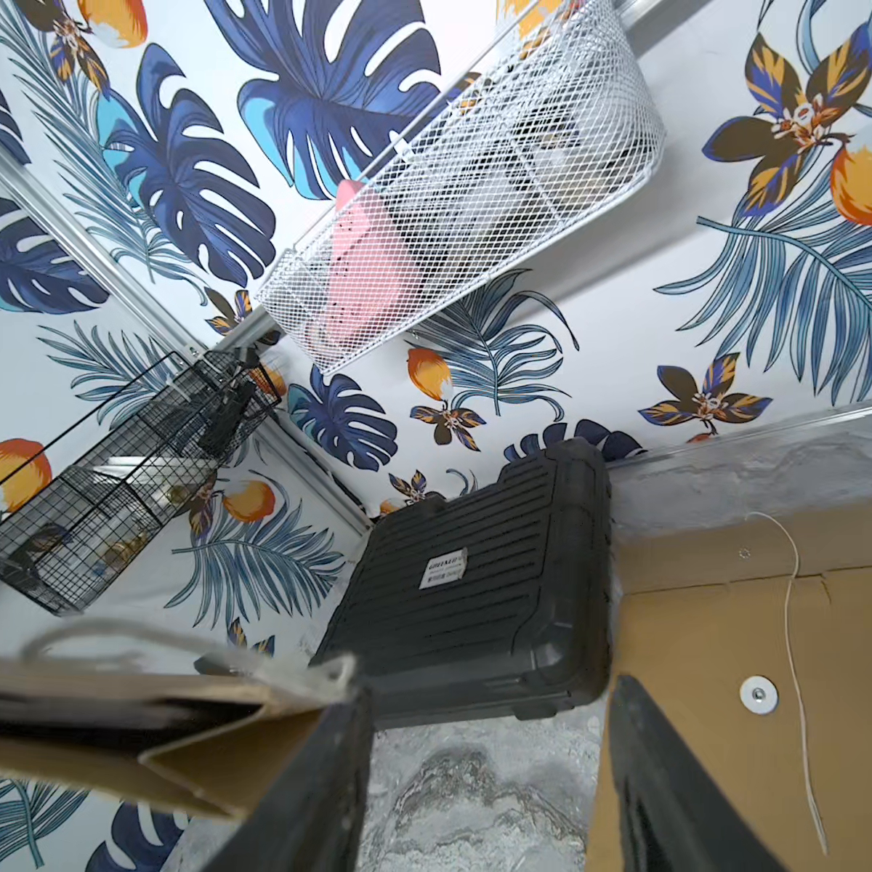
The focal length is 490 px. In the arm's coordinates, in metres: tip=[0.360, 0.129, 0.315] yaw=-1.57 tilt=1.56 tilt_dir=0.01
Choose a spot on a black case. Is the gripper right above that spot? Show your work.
Black case: at (480, 588)
Going straight down, the gripper lands: below the picture
Offset right in the picture ≈ -0.171 m
Offset up in the picture ≈ 0.309 m
Picture right, in the arm's axes = (cos(yaw), sin(yaw)) = (cos(-1.57), sin(-1.57)) = (0.001, -1.000)
Picture up, in the arm's axes = (-sin(yaw), cos(yaw)) = (1.000, 0.001)
Move = offset right × picture right + offset up × picture up = -0.171 × (0.001, -1.000) + 0.309 × (1.000, 0.001) = (0.309, 0.171) m
New position = tip + move = (0.360, 0.129) + (0.309, 0.171) = (0.669, 0.300) m
Distance to move = √(0.309² + 0.171²) = 0.353 m
Lined up (within 0.02 m)? 0.353 ≥ 0.02, so no
